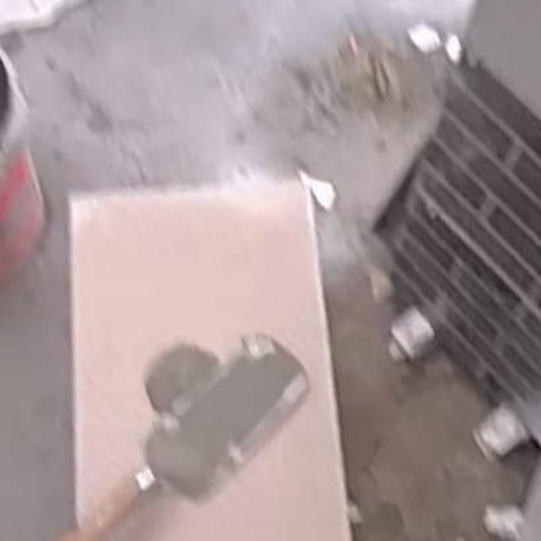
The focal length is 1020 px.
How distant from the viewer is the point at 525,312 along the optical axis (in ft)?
4.062

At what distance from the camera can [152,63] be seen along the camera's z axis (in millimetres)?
1741

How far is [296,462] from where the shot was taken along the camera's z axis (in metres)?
1.132

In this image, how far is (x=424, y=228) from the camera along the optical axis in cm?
131.7

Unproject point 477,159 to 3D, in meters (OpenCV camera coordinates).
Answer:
(0.223, -0.120, 1.104)

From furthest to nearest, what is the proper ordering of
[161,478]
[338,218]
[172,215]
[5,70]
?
[338,218], [5,70], [172,215], [161,478]

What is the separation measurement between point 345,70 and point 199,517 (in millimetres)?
911

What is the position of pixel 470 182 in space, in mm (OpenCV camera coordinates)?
(224, -98, 1143)

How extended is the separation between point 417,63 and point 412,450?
650 mm

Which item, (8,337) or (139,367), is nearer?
(139,367)

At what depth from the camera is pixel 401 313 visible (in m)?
1.515

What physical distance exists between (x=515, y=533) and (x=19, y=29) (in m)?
1.159

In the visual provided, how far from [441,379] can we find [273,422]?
0.462 m

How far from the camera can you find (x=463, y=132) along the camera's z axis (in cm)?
109.1

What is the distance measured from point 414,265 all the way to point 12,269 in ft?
1.971

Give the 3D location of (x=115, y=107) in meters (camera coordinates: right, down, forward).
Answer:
(-0.260, -0.273, 1.704)

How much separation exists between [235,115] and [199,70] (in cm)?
10.8

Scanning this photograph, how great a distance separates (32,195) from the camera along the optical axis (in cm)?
152.4

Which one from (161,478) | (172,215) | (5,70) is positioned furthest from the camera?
(5,70)

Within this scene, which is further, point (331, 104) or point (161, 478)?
point (331, 104)

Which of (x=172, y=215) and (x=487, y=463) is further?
(x=487, y=463)

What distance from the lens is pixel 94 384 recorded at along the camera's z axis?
115.3cm

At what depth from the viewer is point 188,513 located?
1.108 metres
